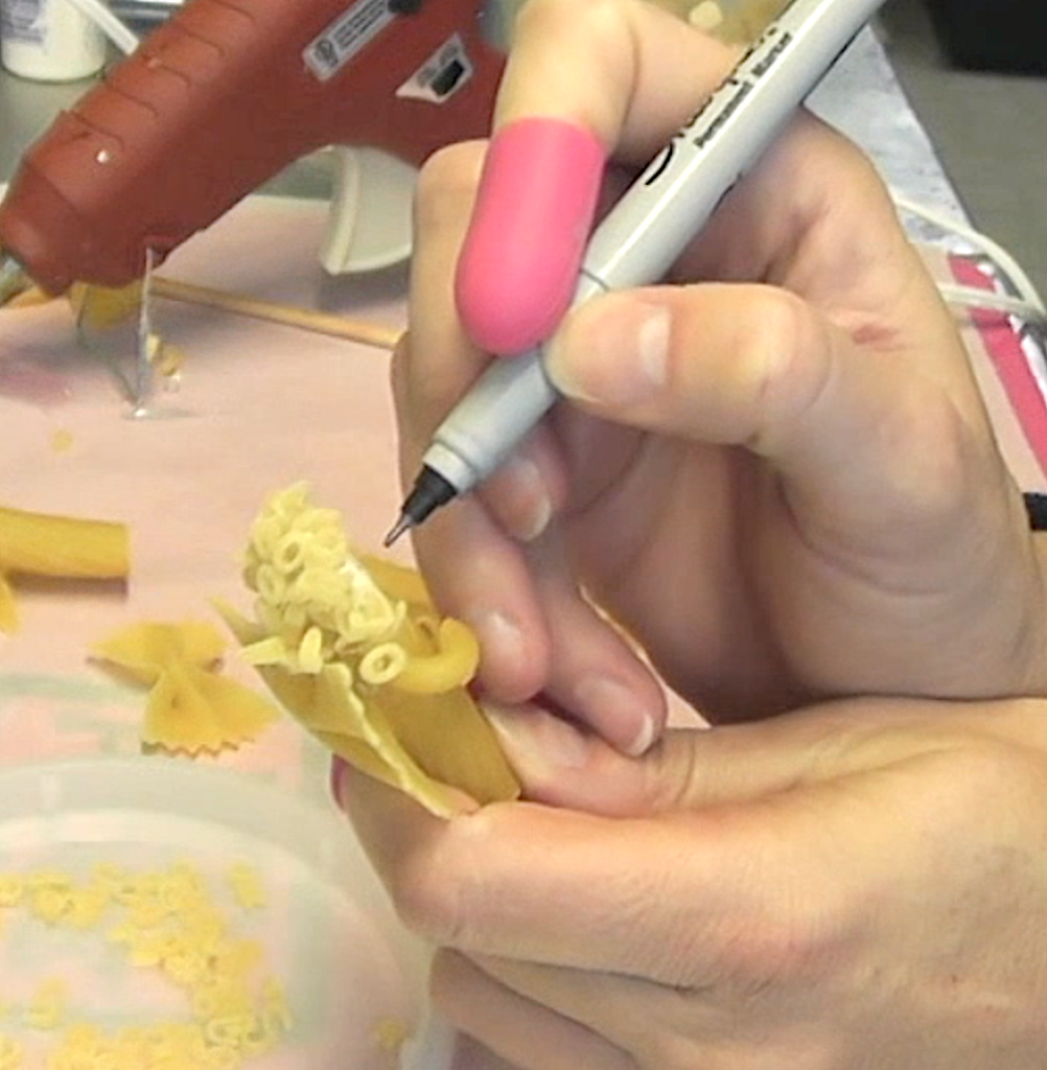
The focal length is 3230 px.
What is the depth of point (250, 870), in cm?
50.9
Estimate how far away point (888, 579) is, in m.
0.450
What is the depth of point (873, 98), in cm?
81.9
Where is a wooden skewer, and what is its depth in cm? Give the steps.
Position in the image: (279, 313)
Endpoints: (150, 283), (397, 340)
Size in pixels = sqrt((397 - 150)**2 + (340 - 283)**2) = 253 px
Real size ~ 5.2 cm
Distance from the camera = focal length * real size / size in pixels = 3230 * 5.2 / 253 = 66.4 cm
